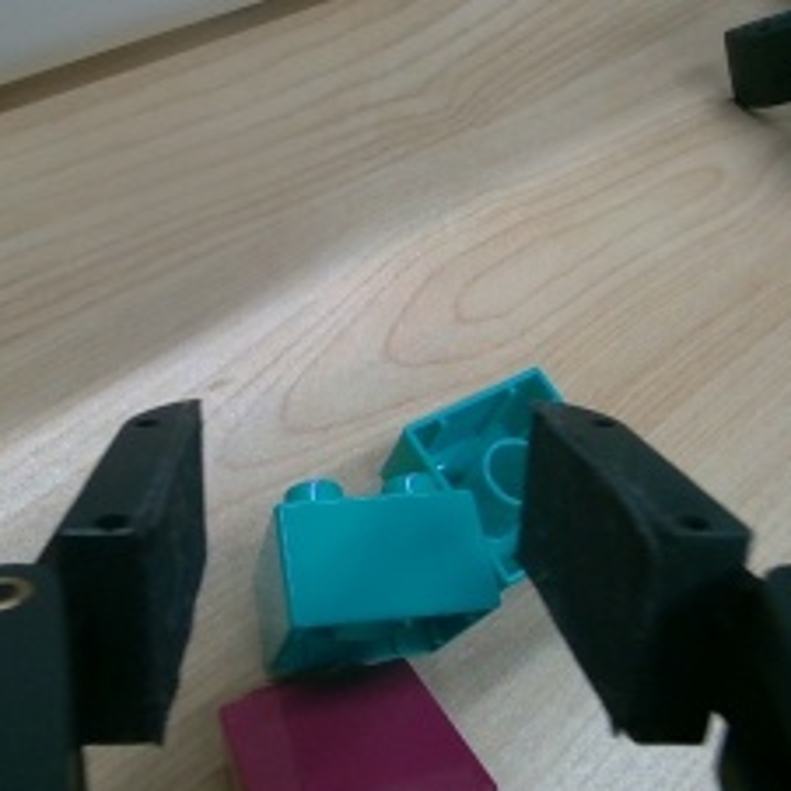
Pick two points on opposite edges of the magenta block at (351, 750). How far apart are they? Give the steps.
Actual span ≈ 3.4 cm
Opposite edges: (229, 750), (470, 750)
Apparent span = 470 - 229 = 241 px
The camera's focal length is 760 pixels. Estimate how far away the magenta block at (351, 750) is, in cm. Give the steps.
Depth = focal length · actual span / apparent span = 760 · 3.4 / 241 = 10.7 cm
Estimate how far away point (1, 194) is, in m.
0.172
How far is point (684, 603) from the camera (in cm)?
7.2
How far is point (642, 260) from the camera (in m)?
0.193
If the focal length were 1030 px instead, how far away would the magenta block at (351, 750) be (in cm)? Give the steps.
Depth = focal length · actual span / apparent span = 1030 · 3.4 / 241 = 14.5 cm
